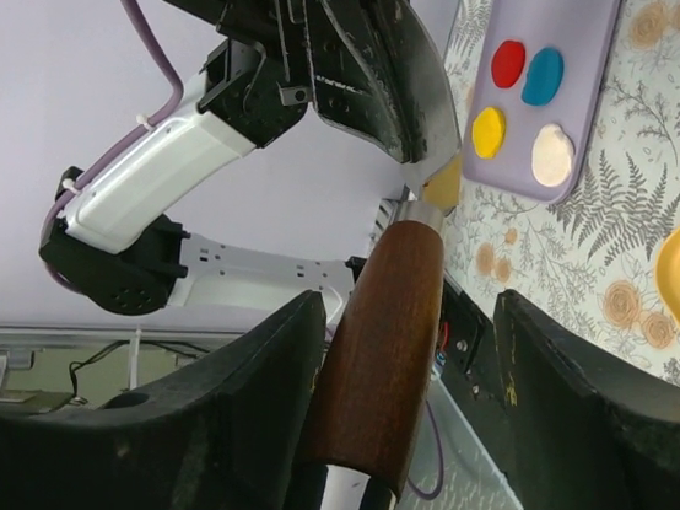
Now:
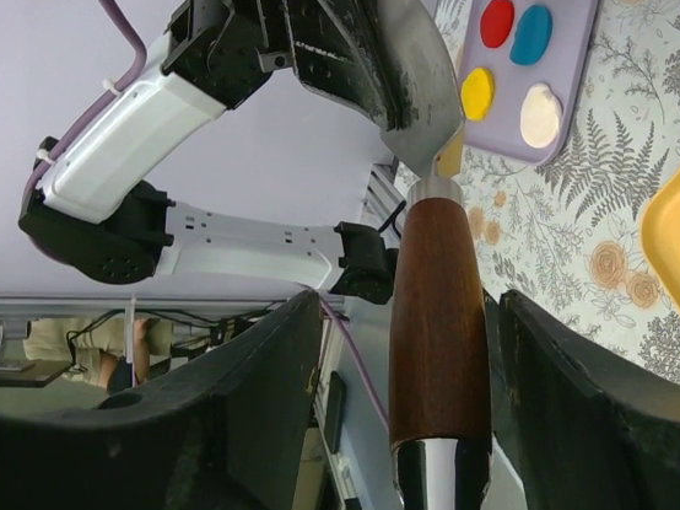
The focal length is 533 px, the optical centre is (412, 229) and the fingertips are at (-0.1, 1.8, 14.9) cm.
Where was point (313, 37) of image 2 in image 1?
[333, 71]
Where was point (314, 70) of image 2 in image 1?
[334, 104]
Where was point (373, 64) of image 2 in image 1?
[390, 97]
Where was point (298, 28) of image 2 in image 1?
[319, 63]
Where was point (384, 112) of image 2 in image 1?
[399, 144]
